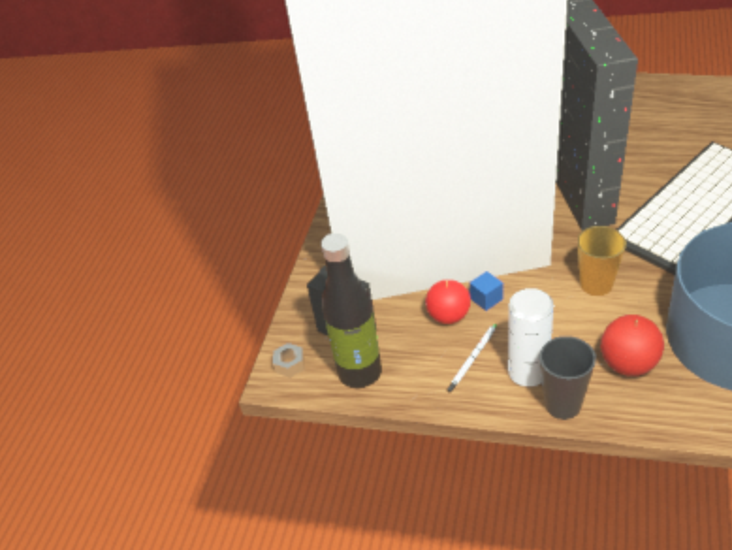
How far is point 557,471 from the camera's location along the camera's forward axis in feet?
6.496

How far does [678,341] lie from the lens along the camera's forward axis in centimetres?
105.5

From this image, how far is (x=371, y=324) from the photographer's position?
1.041m

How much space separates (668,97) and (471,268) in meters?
0.579

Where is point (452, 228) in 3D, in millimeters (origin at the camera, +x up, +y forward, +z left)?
(63, 1145, -121)

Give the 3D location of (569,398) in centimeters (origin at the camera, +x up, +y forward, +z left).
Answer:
(-14.7, 98.5, -24.6)

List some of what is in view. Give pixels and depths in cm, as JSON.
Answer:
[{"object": "can", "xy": [527, 334], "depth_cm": 99.4}, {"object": "cup", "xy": [565, 362], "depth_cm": 102.3}, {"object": "box", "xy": [593, 113], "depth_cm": 112.2}, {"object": "bottle", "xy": [349, 317], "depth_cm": 100.6}]

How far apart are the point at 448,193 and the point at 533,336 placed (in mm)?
229

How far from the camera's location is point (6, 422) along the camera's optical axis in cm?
230.4

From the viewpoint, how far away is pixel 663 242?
3.955 ft

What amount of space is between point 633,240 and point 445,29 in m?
0.464

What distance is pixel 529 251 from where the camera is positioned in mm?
1197

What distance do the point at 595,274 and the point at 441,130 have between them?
29.8cm

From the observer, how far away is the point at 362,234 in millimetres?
1128

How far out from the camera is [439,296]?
3.704ft
